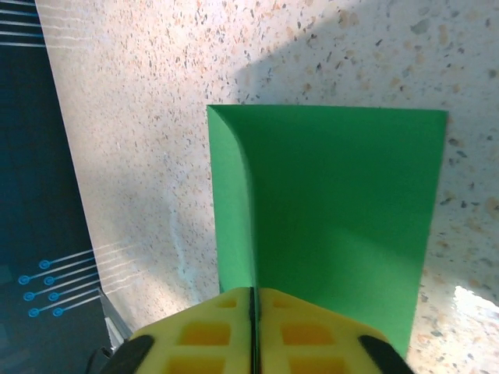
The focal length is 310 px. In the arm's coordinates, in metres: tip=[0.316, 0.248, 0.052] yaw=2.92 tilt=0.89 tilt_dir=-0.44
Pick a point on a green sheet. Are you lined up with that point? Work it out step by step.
Green sheet: at (324, 190)
Spot straight below the gripper: (298, 280)
Gap right in the image ~ 0.005 m
Gap up in the image ~ 0.032 m
Image right, in the arm's axes = (cos(yaw), sin(yaw)) = (cos(2.92), sin(2.92)) = (-0.976, 0.220)
Image up, in the arm's axes = (-sin(yaw), cos(yaw)) = (-0.220, -0.976)
Move = gap right * image right + gap up * image up = 0.005 * (-0.976, 0.220) + 0.032 * (-0.220, -0.976) = (-0.012, -0.030) m
New position = tip + move = (0.316, 0.248) + (-0.012, -0.030) = (0.304, 0.218) m
Distance to move = sqrt((-0.012)**2 + (-0.030)**2) = 0.032 m
Lined up (within 0.02 m)? 0.032 >= 0.02, so no
